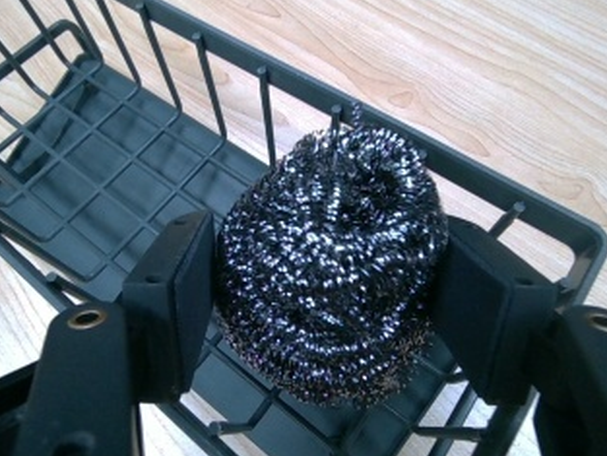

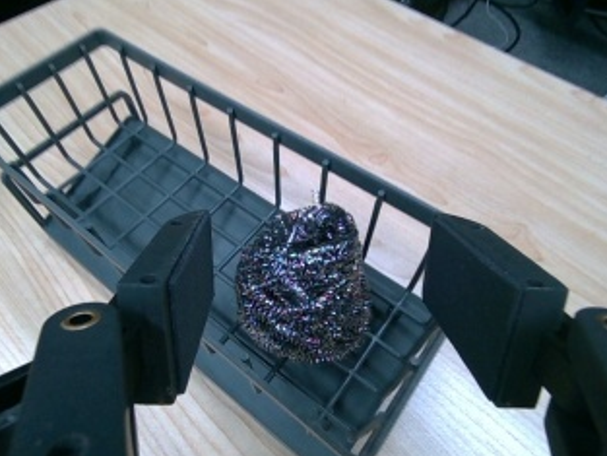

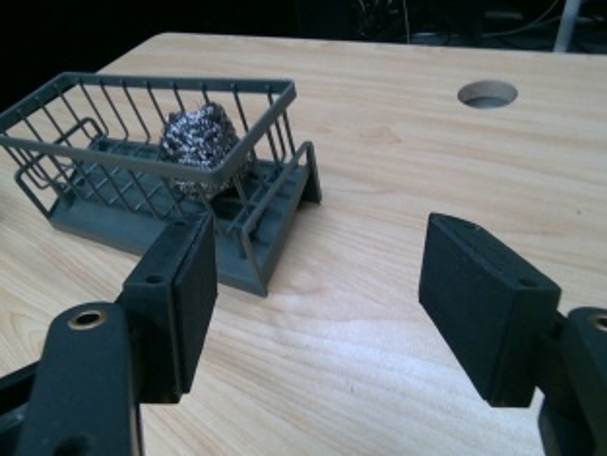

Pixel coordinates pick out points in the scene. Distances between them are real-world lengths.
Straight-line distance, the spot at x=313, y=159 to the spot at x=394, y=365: 14 cm.
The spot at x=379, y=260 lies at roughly 28 cm from the camera.
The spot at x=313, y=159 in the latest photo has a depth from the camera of 29 cm.
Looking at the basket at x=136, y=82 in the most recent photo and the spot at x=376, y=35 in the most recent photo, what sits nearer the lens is the basket at x=136, y=82 in the most recent photo.
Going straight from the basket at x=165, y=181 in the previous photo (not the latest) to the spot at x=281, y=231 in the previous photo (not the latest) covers 13 cm.
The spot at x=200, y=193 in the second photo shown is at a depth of 25 cm.
